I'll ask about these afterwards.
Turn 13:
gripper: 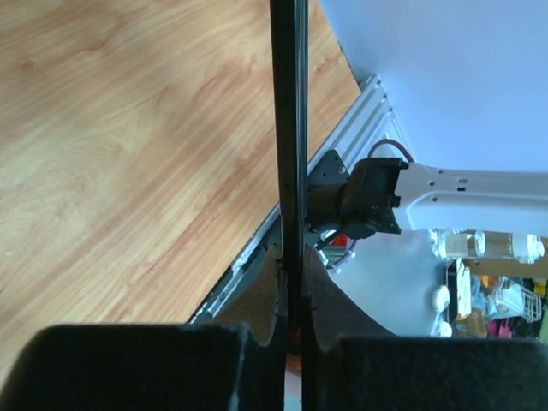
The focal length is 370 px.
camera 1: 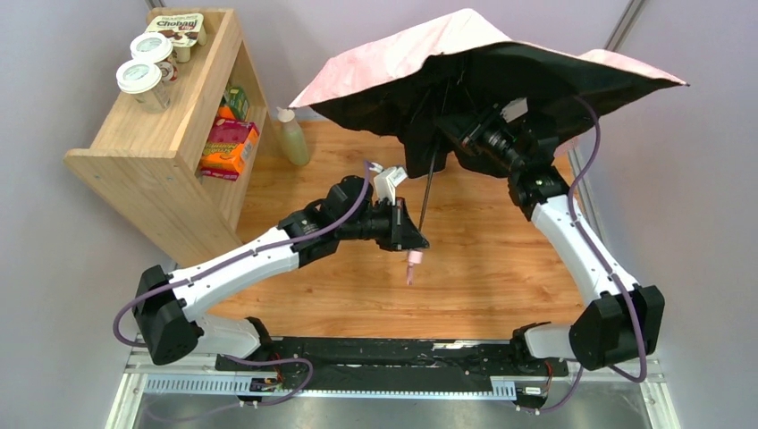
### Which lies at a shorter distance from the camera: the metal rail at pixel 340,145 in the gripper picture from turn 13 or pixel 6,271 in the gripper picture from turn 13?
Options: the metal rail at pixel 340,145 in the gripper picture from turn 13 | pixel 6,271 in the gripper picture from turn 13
pixel 6,271 in the gripper picture from turn 13

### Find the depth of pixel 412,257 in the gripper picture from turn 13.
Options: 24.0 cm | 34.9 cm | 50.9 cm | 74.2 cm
74.2 cm

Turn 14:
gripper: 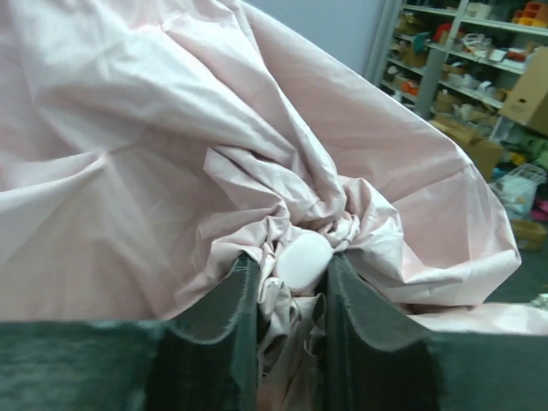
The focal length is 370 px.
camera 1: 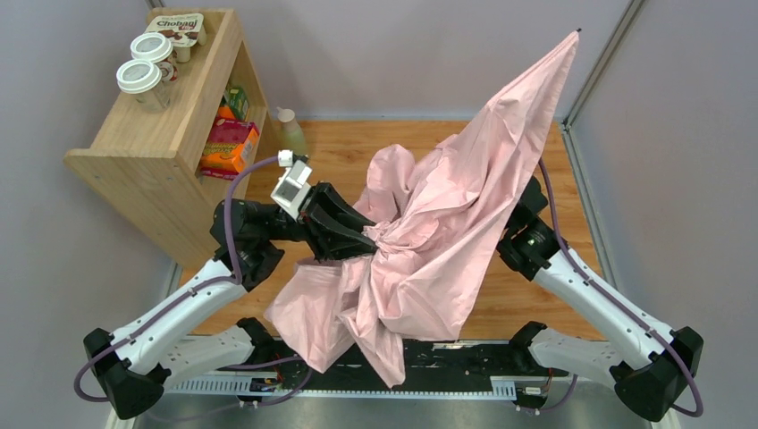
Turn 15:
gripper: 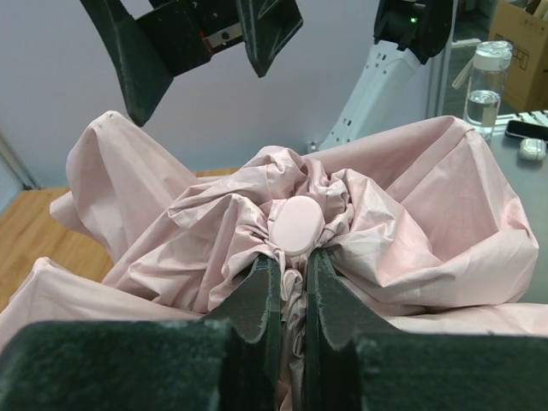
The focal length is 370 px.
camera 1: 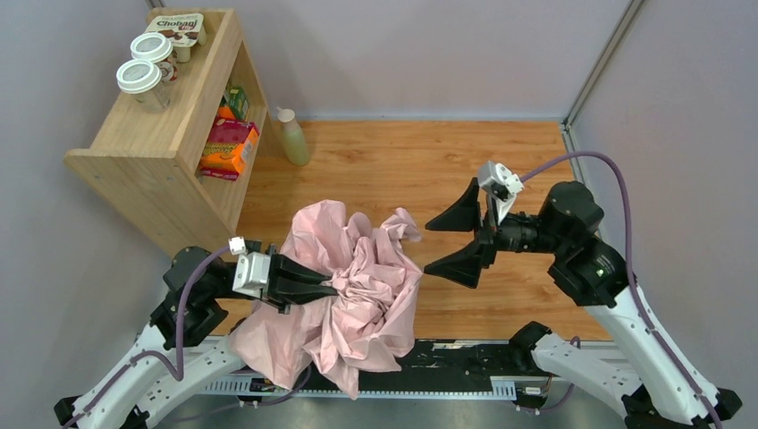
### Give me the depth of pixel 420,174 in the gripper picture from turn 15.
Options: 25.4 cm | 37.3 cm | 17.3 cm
17.3 cm

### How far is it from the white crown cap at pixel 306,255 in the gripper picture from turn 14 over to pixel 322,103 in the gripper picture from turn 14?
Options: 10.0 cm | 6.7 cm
10.0 cm

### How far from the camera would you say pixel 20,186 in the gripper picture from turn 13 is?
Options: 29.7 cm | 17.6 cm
29.7 cm

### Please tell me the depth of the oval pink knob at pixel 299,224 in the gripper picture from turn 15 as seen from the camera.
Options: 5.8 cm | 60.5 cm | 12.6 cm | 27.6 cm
12.6 cm

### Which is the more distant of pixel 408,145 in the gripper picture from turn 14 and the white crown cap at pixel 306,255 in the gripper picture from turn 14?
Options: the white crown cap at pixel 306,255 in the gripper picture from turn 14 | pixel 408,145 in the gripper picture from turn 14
pixel 408,145 in the gripper picture from turn 14

